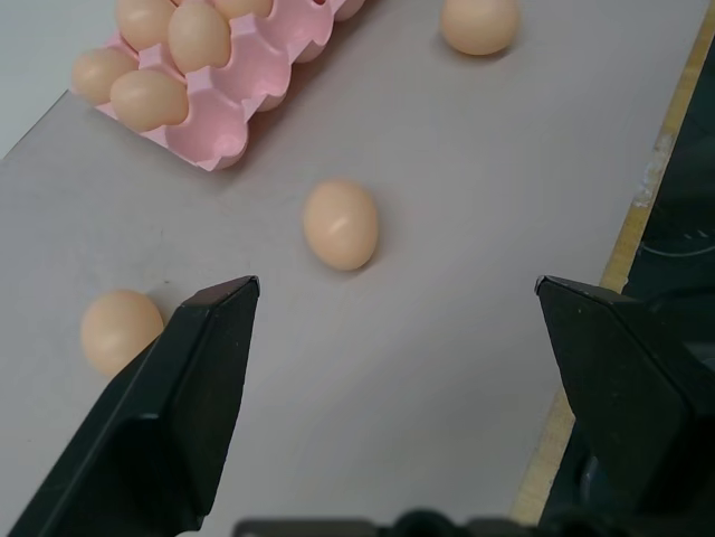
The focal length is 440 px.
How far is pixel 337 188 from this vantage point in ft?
0.731

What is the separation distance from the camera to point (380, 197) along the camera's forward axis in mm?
251

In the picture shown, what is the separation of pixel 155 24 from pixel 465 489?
12.69 inches

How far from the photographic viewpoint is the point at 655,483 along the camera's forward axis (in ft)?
0.211

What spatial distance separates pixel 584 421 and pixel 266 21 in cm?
28.9

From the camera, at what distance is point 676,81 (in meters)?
0.246

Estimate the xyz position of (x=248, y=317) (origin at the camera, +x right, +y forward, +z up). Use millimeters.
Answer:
(-23, 93, -10)

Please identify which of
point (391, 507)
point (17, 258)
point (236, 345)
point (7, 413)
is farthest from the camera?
point (17, 258)

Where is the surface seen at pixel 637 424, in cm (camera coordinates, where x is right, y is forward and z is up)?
(4.4, 6.8, -2.4)

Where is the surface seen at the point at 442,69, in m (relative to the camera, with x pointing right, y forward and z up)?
(0.054, 0.275, 0.126)

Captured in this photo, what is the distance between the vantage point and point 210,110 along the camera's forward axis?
267 millimetres

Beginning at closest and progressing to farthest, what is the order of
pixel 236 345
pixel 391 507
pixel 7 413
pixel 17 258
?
pixel 236 345, pixel 391 507, pixel 7 413, pixel 17 258

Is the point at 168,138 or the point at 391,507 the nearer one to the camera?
the point at 391,507

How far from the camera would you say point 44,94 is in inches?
12.89

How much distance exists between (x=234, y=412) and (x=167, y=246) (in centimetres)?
20.5

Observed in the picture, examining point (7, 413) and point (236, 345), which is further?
point (7, 413)

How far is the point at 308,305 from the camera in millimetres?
234

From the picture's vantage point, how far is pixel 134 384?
0.204ft

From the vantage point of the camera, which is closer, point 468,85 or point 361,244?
point 361,244

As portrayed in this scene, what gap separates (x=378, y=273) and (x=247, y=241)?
7.9 centimetres

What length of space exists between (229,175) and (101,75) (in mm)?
100

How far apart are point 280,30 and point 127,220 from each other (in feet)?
0.515

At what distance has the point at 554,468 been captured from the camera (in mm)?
190
